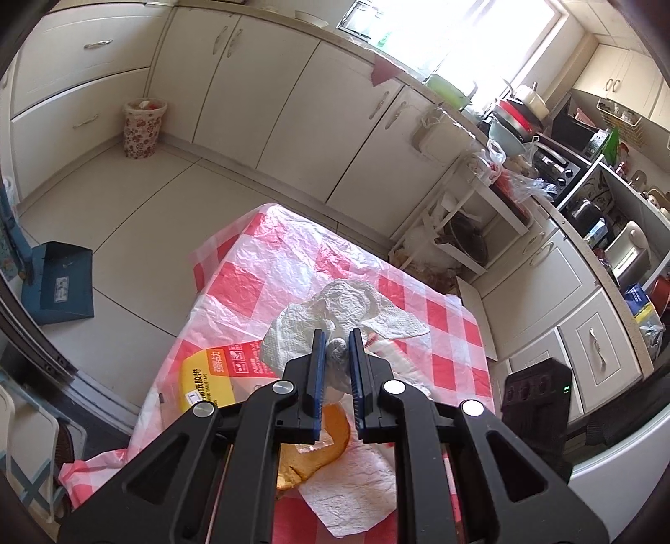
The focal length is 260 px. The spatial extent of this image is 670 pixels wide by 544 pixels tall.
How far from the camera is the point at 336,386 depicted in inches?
4.00

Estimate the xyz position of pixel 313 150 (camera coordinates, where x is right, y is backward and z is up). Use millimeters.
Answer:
(-87, -1016, 519)

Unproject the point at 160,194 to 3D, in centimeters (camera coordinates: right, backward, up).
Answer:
(-68.5, -81.9, 30.6)

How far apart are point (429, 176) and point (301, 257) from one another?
906 mm

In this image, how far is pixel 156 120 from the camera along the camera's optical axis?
2.598ft

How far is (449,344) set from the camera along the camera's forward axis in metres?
0.41

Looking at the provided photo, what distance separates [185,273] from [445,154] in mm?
1006

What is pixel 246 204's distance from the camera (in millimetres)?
1033

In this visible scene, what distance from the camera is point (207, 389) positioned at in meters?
0.17

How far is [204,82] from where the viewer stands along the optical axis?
78.6 centimetres

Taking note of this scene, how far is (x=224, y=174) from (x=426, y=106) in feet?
3.09

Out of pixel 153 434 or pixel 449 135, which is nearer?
pixel 153 434

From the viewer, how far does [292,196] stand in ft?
3.88

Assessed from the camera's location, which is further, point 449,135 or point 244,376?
point 449,135

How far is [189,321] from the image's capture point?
21.9 cm

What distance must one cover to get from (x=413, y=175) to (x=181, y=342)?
108.0 cm

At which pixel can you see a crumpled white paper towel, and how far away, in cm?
[335,317], 12.3 cm

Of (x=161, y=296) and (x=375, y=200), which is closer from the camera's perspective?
(x=161, y=296)
